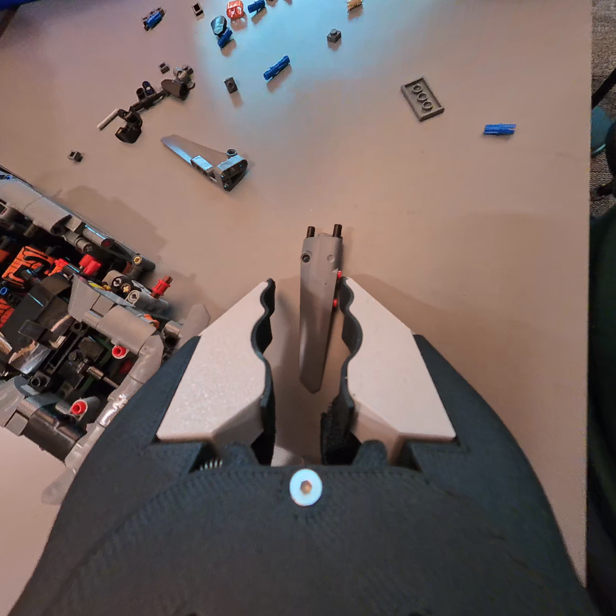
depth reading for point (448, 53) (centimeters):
18.0
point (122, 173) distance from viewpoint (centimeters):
21.2
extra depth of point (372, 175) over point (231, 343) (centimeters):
7.9
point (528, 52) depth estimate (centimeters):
16.8
